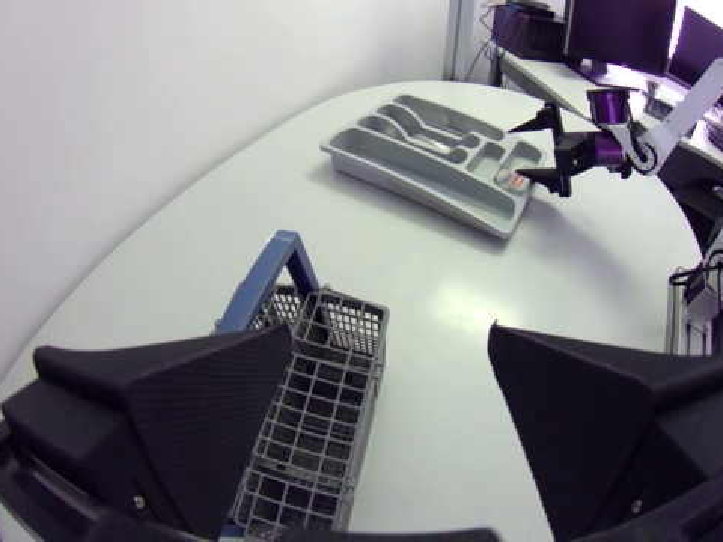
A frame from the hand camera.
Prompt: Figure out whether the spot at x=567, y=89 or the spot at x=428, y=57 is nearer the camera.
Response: The spot at x=567, y=89

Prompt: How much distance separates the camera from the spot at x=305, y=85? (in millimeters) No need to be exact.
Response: Approx. 750 mm

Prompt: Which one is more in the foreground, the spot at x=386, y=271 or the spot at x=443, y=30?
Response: The spot at x=386, y=271

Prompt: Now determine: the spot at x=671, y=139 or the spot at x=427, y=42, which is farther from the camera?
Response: The spot at x=427, y=42

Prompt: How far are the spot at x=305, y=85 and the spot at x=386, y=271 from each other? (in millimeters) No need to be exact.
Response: Approx. 567 mm

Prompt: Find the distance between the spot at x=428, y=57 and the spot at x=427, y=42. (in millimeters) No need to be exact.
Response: Approx. 75 mm

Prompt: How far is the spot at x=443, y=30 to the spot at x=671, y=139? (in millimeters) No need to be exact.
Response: Approx. 1134 mm

